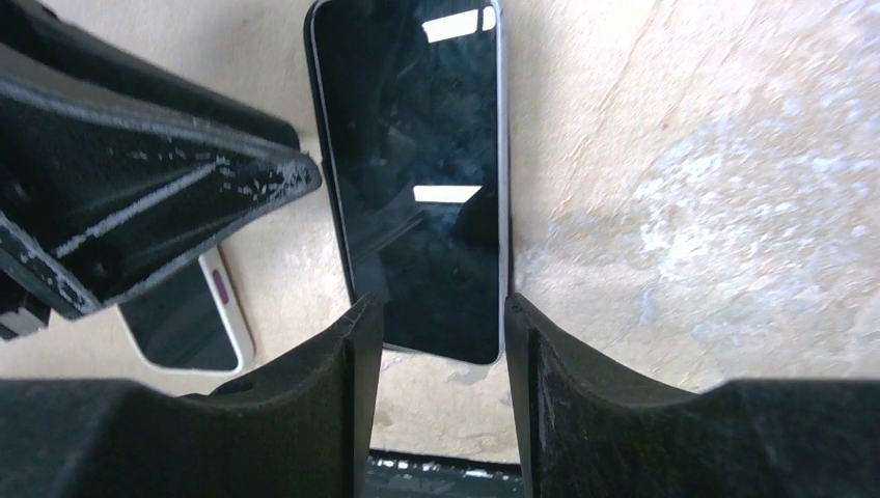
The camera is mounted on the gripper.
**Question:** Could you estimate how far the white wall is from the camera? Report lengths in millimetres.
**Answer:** White wall not found

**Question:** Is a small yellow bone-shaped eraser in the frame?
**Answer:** No

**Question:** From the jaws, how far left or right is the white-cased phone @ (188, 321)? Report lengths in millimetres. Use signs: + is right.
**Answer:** -136

